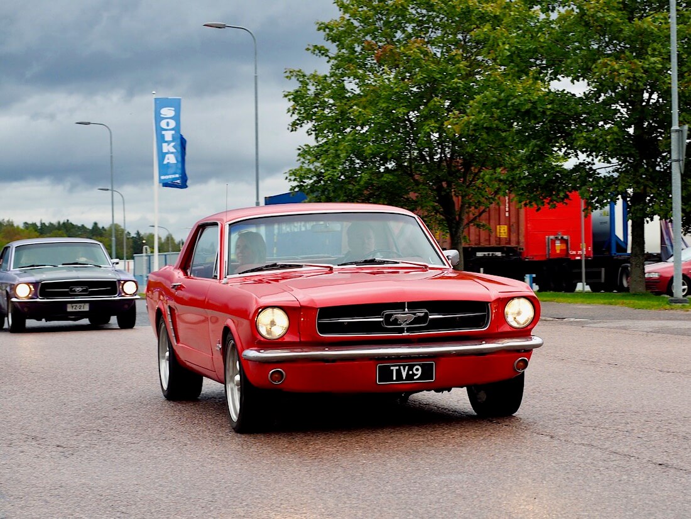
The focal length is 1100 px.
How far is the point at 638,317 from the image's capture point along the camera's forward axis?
64.5ft

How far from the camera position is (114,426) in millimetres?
7637

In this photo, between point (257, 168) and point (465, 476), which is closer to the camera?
point (465, 476)

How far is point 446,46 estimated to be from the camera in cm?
3819

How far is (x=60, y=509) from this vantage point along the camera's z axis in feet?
16.5

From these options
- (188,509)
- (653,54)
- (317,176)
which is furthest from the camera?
(317,176)

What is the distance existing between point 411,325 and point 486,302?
0.53 m

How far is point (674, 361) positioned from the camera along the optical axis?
37.2 ft

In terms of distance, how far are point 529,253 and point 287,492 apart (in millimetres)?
34366

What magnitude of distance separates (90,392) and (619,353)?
605cm

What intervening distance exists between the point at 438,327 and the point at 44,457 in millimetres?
2455

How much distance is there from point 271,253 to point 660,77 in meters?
21.9

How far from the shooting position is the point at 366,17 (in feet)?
127

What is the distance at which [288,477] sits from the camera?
5.57m

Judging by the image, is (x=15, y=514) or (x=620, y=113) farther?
(x=620, y=113)

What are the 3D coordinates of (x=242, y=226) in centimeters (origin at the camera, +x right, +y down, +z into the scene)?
(-74, -24, 795)

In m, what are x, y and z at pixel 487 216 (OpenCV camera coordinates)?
(5.21, -1.57, 40.41)

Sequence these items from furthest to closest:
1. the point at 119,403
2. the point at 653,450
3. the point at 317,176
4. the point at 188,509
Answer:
the point at 317,176, the point at 119,403, the point at 653,450, the point at 188,509

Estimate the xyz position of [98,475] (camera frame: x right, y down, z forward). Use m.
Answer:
(-1.31, 1.14, 5.80)

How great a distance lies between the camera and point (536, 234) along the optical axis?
3891cm

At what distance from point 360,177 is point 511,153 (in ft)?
19.8

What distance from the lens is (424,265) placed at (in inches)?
304

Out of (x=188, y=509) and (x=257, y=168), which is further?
(x=257, y=168)
